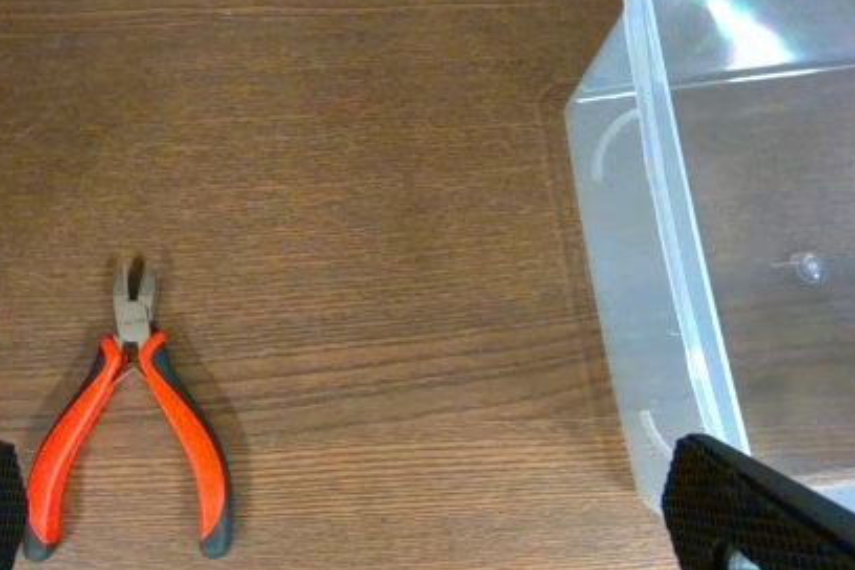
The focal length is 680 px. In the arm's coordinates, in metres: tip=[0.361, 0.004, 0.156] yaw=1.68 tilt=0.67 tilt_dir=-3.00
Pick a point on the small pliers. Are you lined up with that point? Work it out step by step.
Small pliers: at (135, 336)
Going straight down, the gripper lands at: (358, 416)
Offset right in the image ≈ -0.084 m
Offset up in the image ≈ 0.029 m
Image right, in the arm's axes = (cos(yaw), sin(yaw)) = (cos(1.68), sin(1.68)) = (-0.109, 0.994)
Image up, in the arm's axes = (-sin(yaw), cos(yaw)) = (-0.994, -0.109)
Move = offset right × image right + offset up × image up = -0.084 × (-0.109, 0.994) + 0.029 × (-0.994, -0.109) = (-0.020, -0.087) m
Goal = tip + move = (0.361, 0.004) + (-0.020, -0.087) = (0.341, -0.083) m
Distance to move = √((-0.020)² + (-0.087)²) = 0.089 m
Lined up (within 0.02 m)? 0.089 ≥ 0.02, so no
